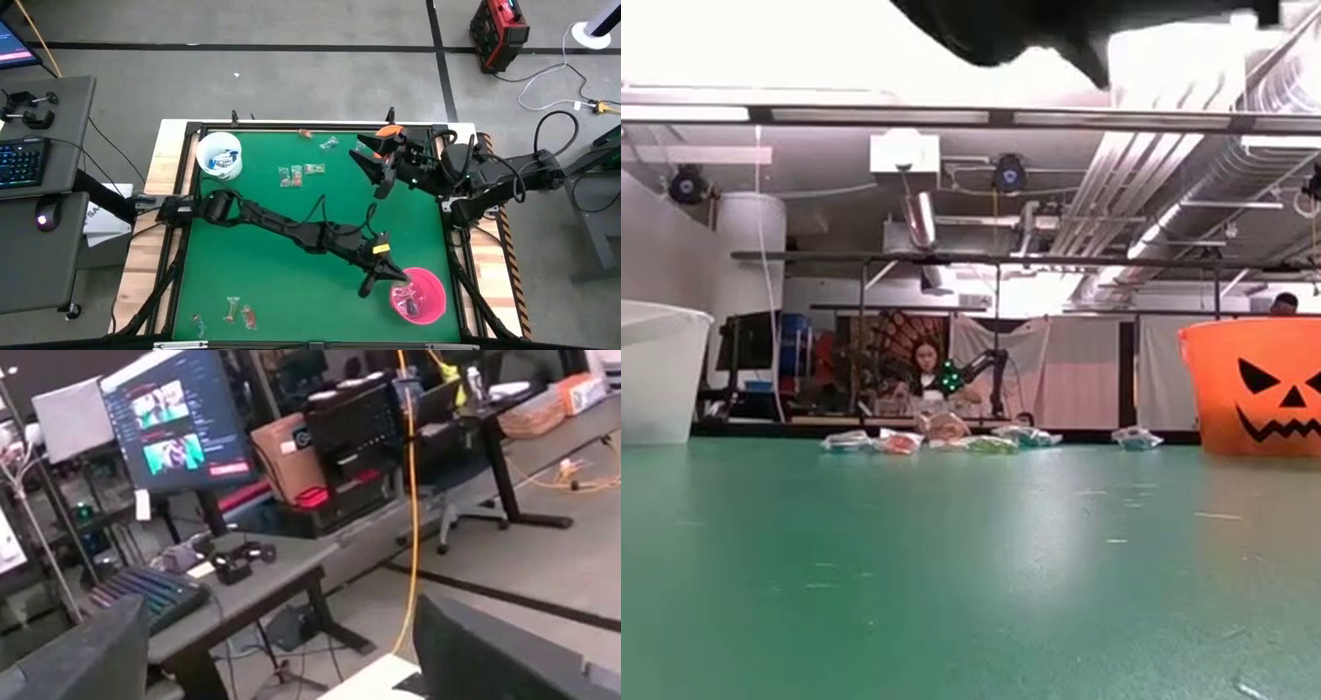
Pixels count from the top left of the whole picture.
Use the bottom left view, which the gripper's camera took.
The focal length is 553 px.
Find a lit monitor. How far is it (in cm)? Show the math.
Location: (170, 410)
Endpoints: (152, 350), (199, 488)
Size in pixels = sqrt((199 - 152)**2 + (488 - 350)**2) = 146 px
Physical size ~ 31.7 cm
Distance = focal length * physical size / size in pixels = 553 * 31.7 / 146 = 120.1 cm
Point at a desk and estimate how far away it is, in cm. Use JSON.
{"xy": [247, 583], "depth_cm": 115.8}
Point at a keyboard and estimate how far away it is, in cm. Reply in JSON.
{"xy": [160, 588], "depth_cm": 122.5}
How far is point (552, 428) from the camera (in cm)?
485.4
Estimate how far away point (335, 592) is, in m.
3.449
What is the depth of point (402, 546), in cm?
362.9
